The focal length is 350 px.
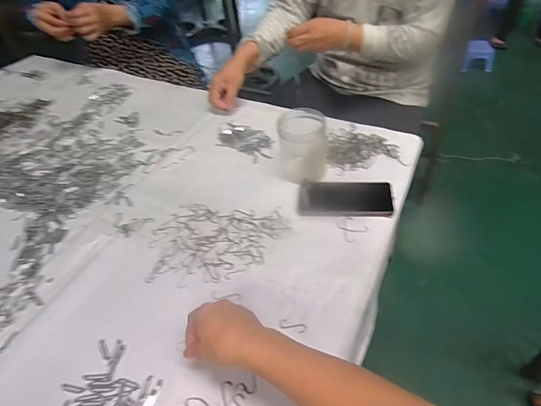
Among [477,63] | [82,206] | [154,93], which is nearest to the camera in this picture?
[82,206]

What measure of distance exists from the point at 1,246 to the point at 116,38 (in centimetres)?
84.2

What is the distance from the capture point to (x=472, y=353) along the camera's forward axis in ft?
3.506

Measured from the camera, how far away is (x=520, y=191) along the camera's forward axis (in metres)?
1.848

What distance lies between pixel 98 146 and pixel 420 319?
1068mm

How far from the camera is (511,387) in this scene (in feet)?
3.272

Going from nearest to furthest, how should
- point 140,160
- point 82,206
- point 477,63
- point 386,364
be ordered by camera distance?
point 82,206 → point 140,160 → point 386,364 → point 477,63

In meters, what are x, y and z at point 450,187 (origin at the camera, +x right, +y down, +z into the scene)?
(1.156, -0.094, 2.112)

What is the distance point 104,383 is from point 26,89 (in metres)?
0.919

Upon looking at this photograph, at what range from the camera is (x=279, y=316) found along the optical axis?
49.2 centimetres

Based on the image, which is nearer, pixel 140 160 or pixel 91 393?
pixel 91 393

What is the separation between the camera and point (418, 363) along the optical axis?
1.103 m

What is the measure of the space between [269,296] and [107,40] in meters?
1.100

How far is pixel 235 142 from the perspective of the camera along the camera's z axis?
0.792 metres

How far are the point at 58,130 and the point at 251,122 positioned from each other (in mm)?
448

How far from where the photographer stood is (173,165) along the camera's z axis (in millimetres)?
757

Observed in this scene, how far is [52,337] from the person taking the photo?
519mm

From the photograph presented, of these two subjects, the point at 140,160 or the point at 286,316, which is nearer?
the point at 286,316

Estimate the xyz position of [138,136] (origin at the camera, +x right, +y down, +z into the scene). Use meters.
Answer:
(-0.286, -0.148, 0.841)

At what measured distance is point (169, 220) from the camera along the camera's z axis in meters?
0.651

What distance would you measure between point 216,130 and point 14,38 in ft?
4.574

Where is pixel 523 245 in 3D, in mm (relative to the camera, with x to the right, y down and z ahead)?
(1477, 250, 1866)
